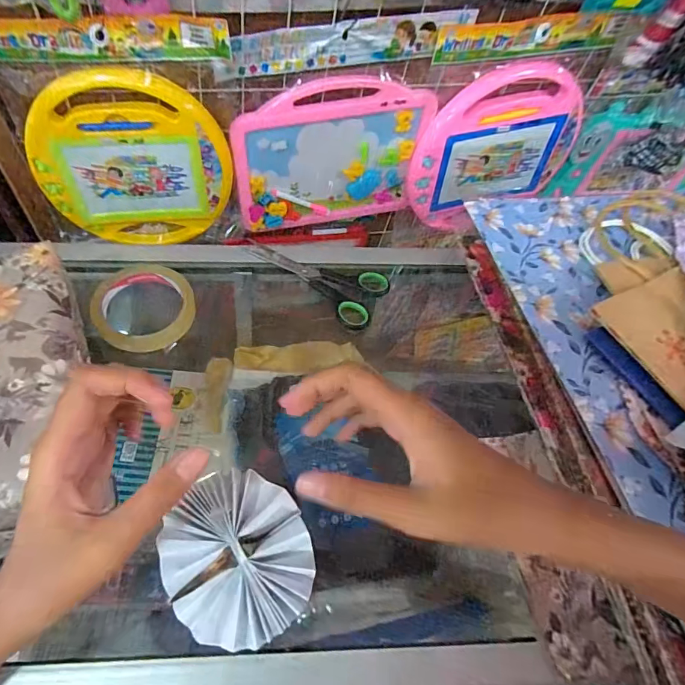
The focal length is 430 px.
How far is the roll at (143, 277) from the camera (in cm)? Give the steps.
Edges: (89, 308), (196, 308)
Real size ≈ 10.4 cm
Apparent size = 196 - 89 = 107 px
Distance = focal length × real size / apparent size = 430 × 10.4 / 107 = 41.8 cm
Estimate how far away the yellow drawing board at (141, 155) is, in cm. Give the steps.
Edges: (26, 157), (232, 157)
Real size ≈ 31.2 cm
Apparent size = 232 - 26 = 206 px
Distance = focal length × real size / apparent size = 430 × 31.2 / 206 = 65.1 cm
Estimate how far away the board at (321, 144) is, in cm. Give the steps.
Edges: (229, 127), (427, 127)
Real size ≈ 31.6 cm
Apparent size = 427 - 229 = 198 px
Distance = focal length × real size / apparent size = 430 × 31.6 / 198 = 68.6 cm
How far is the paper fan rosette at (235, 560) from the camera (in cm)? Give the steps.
Edges: (235, 468), (235, 653)
Real size ≈ 12.6 cm
Apparent size = 653 - 468 = 185 px
Distance = focal length × real size / apparent size = 430 × 12.6 / 185 = 29.3 cm
